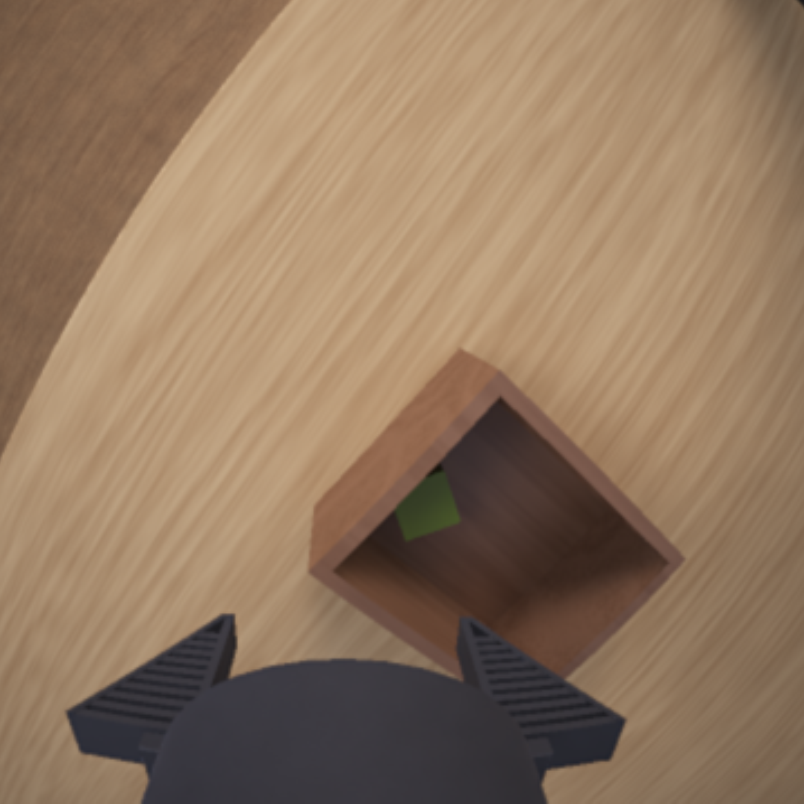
Q: What's the left-right and up-down distance between where the gripper is pointing and the cube in millimeters? Roughly is fine. Answer in a sentence.
A: The sideways and vertical offset from the gripper's axis to the cube is 34 mm to the right and 9 mm up.
Q: Does the bin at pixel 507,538 appear on the right-hand side relative to the gripper?
A: Yes.
Q: For the tool to point directly at pixel 699,119, does it move up or down in the camera picture? Answer in a sentence.
A: To be aimed dead at pixel 699,119, I should move in my camera view up.
Q: how far is the cube in front of gripper along the direction its pointing
Use millimeters. Roughly is fine. Answer in a sentence.
A: The along-axis distance from the fingertips to the cube works out to 77 mm.
Q: Relative to the gripper's current aim, how far over and up or down is pixel 278,231 in millimeters? Roughly is fine. Answer in a sentence.
A: To face pixel 278,231 head-on, the hand should translate 30 mm to the left and 123 mm up.
Q: Measure the sideways offset of pixel 699,119 from the jaws. Use millimeters. Roughly is fine. Answer in a sentence.
A: The lateral offset of pixel 699,119 from the gripper fingertips is 180 mm to the right.
Q: What's the remaining forward stroke to the bin in millimeters? Roughly is fine. Answer in a sentence.
A: In the pointing direction, the distance still to close between the jaws and the bin is 102 mm.
